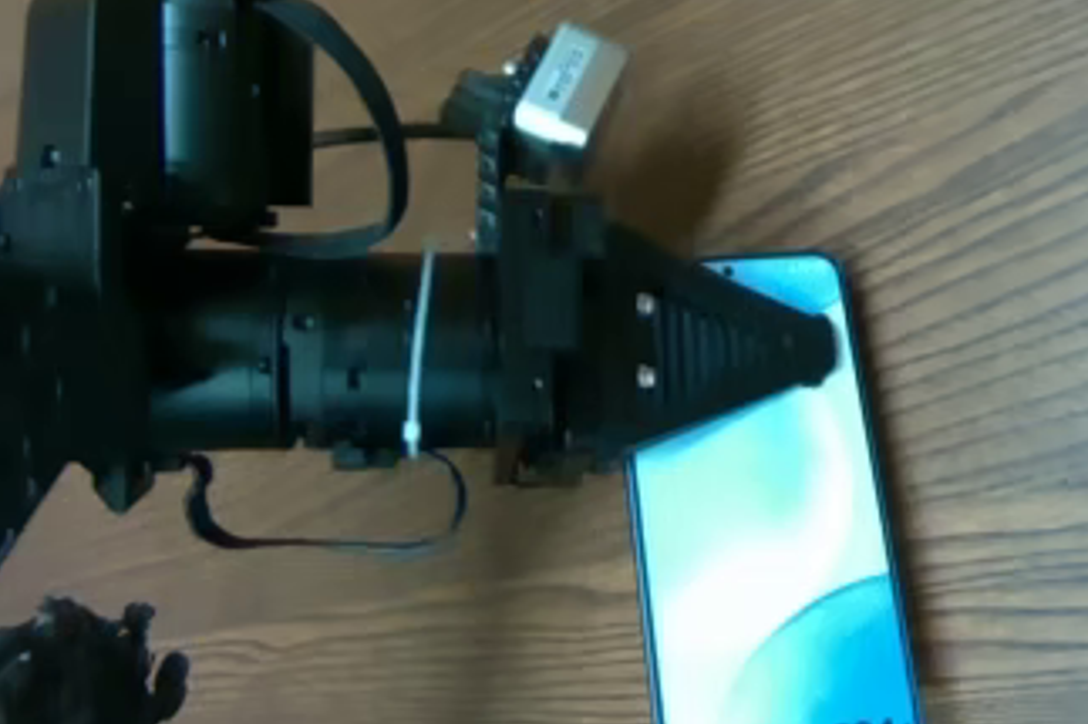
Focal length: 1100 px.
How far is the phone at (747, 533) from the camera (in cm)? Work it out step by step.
Real span ≈ 7.3 cm
Edges: (634, 550), (885, 514)
Apparent span = √((885 - 634)² + (550 - 514)²) = 254 px
Depth = focal length × real span / apparent span = 1100 × 7.3 / 254 = 31.6 cm
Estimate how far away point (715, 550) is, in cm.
31.8
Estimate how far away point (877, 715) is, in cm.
30.3
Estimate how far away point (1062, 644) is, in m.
0.315
